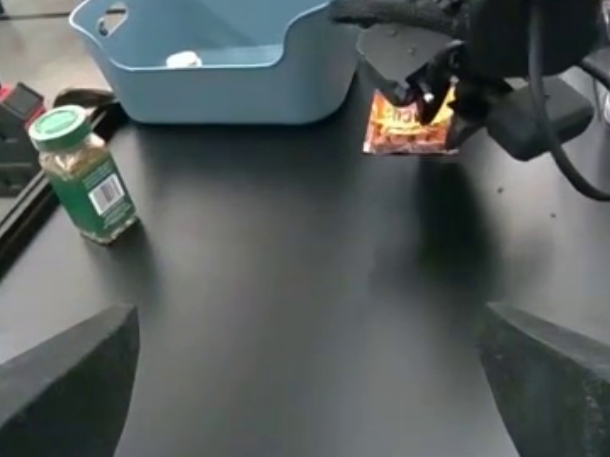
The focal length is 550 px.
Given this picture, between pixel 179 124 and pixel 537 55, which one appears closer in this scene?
pixel 537 55

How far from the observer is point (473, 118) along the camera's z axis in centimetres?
40.2

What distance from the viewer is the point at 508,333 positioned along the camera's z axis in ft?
0.324

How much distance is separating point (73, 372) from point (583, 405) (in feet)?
0.235

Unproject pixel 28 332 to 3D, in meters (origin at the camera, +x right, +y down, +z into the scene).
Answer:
(-0.205, 0.077, 0.390)

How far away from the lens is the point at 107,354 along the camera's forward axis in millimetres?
86

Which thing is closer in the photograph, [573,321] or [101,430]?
[101,430]

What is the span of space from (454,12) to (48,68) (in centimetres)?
302.0

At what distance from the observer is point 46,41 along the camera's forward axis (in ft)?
10.285

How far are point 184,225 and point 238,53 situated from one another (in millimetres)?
283

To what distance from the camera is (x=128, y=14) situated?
597 millimetres

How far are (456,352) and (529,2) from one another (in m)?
0.194

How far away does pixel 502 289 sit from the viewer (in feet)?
1.204

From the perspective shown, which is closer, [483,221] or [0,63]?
[483,221]

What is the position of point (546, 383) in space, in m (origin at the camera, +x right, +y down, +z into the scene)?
(0.037, 0.024, 0.088)

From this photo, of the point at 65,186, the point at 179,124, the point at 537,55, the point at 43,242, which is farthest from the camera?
the point at 179,124

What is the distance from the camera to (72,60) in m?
2.891

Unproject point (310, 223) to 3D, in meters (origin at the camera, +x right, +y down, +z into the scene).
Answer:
(0.003, -0.004, 0.437)

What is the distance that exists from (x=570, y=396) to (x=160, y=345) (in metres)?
0.320

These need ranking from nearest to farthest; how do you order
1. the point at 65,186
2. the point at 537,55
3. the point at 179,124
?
the point at 537,55 → the point at 65,186 → the point at 179,124

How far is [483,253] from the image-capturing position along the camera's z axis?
15.38 inches

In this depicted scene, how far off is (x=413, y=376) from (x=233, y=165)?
263 millimetres

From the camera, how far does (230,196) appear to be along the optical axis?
0.473m
